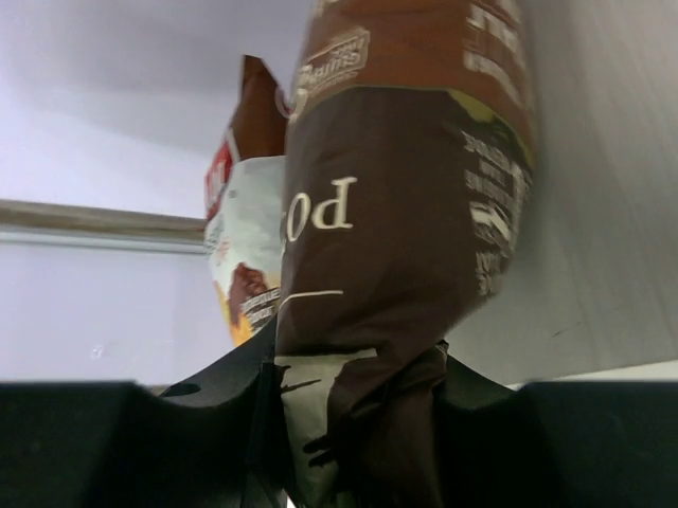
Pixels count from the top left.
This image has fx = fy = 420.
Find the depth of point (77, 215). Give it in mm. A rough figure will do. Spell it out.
three hundred sixty-one millimetres

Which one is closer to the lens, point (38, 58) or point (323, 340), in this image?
point (323, 340)

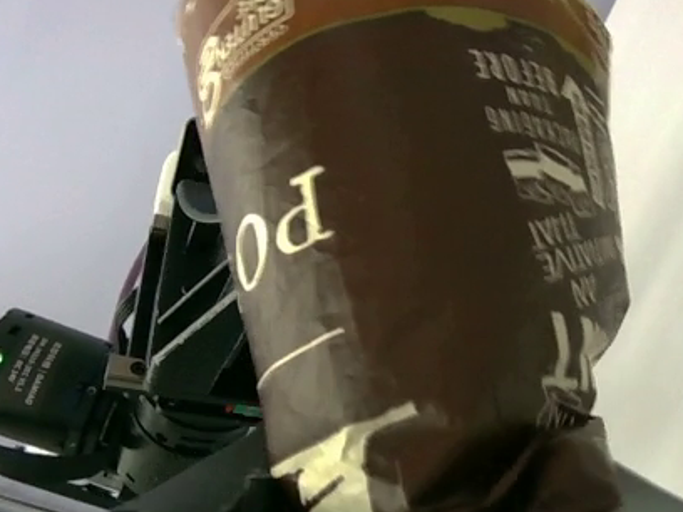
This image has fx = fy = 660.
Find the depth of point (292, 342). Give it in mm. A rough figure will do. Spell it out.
eighty-six millimetres

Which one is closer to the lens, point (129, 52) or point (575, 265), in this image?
point (575, 265)

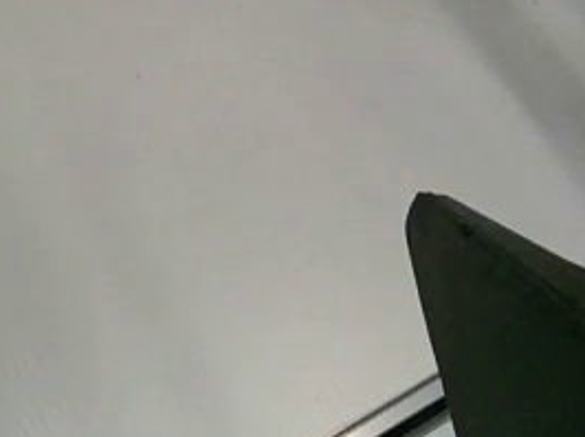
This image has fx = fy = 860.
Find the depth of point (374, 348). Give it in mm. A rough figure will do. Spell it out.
four hundred seventy-eight millimetres

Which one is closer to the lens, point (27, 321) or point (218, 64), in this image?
point (27, 321)

